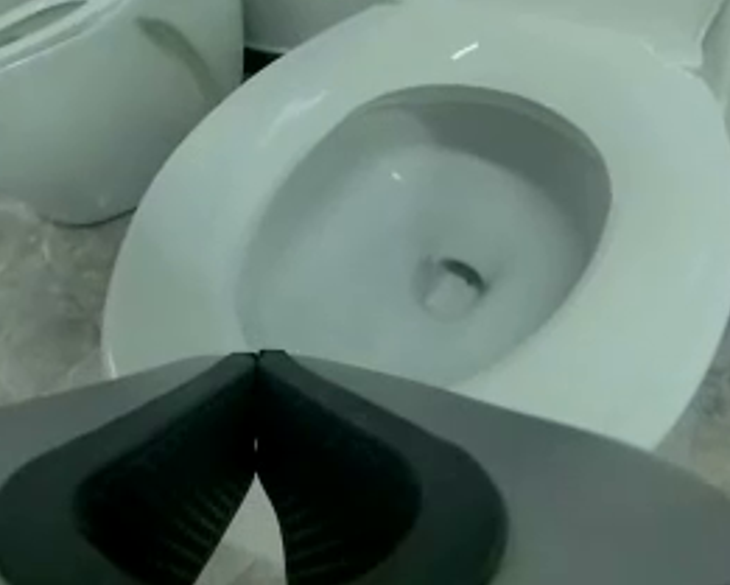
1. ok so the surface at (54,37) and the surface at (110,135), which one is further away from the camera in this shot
Between the surface at (54,37) and the surface at (110,135), the one lying at greater depth is the surface at (110,135).
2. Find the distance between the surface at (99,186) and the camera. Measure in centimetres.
The depth of the surface at (99,186) is 66.8 cm.
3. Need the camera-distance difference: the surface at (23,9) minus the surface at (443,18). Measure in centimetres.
Taking the surface at (443,18) as the reference, the surface at (23,9) is farther away by 17.7 cm.
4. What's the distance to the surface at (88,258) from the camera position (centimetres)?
Measured from the camera, the surface at (88,258) is 71.3 cm away.
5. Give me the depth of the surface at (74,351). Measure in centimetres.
The scene depth at the surface at (74,351) is 61.3 cm.
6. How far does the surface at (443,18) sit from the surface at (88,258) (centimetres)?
The vector from the surface at (88,258) to the surface at (443,18) has a length of 74.4 cm.
